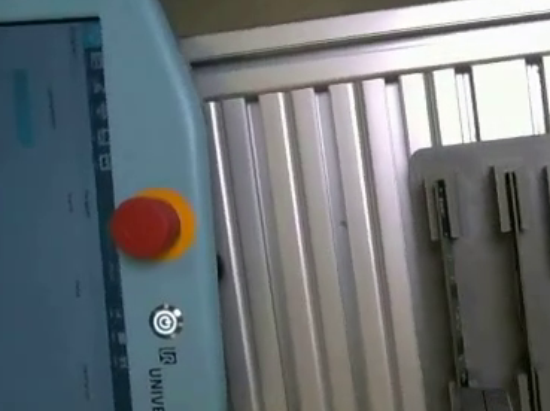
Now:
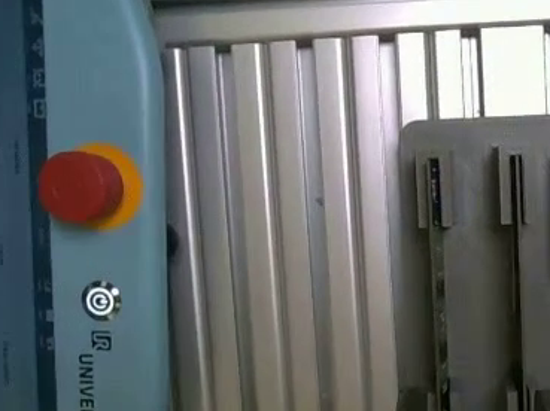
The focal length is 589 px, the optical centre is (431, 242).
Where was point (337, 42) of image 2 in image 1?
[349, 86]
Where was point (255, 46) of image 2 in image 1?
[279, 95]
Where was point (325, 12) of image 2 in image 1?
[337, 62]
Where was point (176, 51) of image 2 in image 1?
[211, 104]
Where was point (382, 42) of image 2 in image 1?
[387, 83]
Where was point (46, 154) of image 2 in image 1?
[114, 200]
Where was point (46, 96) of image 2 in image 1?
[111, 151]
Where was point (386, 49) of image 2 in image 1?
[392, 89]
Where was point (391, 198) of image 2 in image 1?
[405, 217]
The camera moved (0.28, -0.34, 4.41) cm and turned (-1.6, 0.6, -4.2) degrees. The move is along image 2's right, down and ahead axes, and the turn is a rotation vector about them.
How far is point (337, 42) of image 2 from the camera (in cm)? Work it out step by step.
Match in image 1: (349, 86)
Lens distortion: small
Corrected for the turn = (349, 86) rotated by (1.6, -0.6, 4.2) degrees = (354, 62)
Parallax in y = 62 − 42 = 20 px
Pixels from centre = 62 − 242 = -180 px
Depth = (focal length × move down − pixels from centre × move ahead) ÷ parallax = (589 × (-0.34) − (-180) × 4.41) ÷ 20 = (-200.26 − (-793.8)) ÷ 20 = 593.54 ÷ 20 = 29.7 cm
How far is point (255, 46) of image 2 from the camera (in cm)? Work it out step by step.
Match in image 1: (279, 95)
Lens distortion: small
Corrected for the turn = (279, 95) rotated by (1.6, -0.6, 4.2) degrees = (283, 66)
Parallax in x = 283 − 255 = 28 px
Pixels from centre = 283 − 431 = -148 px
Depth = (focal length × move right − pixels from centre × move ahead) ÷ parallax = (589 × 0.28 − (-148) × 4.41) ÷ 28 = (164.92 − (-652.68)) ÷ 28 = 817.6 ÷ 28 = 29.2 cm
